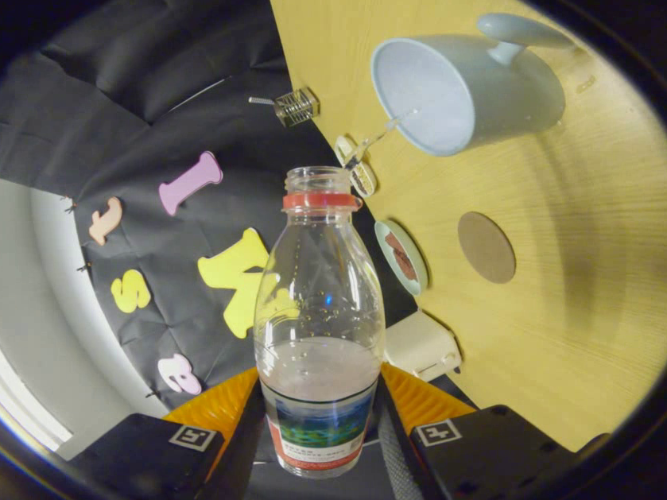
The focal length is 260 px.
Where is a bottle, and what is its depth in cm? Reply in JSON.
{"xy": [319, 313], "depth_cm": 9.6}
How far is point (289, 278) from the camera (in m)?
0.098
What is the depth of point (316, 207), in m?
0.097
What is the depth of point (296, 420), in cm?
9.7
